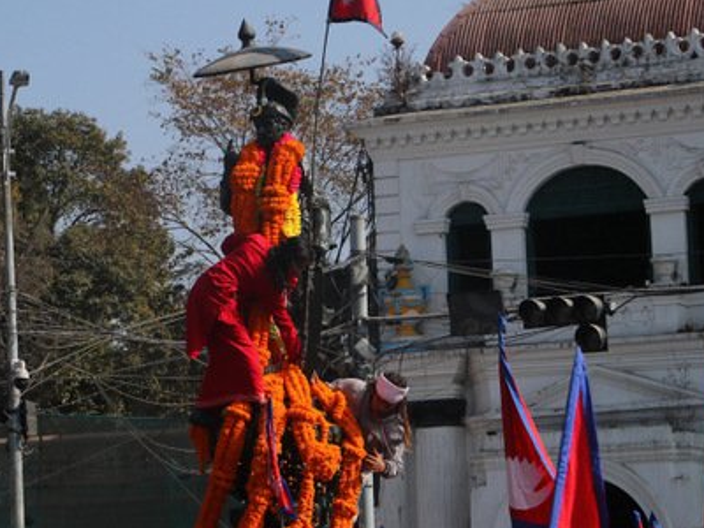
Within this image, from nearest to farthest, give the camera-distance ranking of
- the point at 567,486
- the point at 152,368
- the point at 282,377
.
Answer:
the point at 567,486 < the point at 282,377 < the point at 152,368

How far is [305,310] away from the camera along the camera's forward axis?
1732cm

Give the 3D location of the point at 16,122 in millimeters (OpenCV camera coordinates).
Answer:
(-7258, -3068, 48127)

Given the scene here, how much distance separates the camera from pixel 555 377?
3156 centimetres

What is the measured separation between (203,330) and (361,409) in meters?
1.43

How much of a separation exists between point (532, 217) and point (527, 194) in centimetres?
37

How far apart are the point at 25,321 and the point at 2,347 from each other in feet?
3.54

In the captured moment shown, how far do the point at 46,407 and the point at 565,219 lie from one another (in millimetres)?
13609

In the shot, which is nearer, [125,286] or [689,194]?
[689,194]

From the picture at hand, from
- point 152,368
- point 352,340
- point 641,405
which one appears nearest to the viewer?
point 352,340

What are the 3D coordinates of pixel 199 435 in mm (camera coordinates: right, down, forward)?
(-1138, 1283, 16622)

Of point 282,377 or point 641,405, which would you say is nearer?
point 282,377

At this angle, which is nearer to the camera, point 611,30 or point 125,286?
point 611,30

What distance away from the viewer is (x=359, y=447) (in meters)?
16.9

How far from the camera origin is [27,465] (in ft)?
105

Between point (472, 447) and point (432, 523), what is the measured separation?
1.23 metres

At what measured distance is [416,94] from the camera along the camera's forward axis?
108 feet

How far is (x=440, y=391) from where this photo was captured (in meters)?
32.0

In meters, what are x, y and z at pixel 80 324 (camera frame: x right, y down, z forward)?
(-5.12, 1.14, 41.83)

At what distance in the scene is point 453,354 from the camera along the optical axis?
31943 mm

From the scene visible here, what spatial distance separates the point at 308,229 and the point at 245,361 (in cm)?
188

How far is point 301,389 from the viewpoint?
655 inches

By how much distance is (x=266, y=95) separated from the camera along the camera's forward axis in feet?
56.0
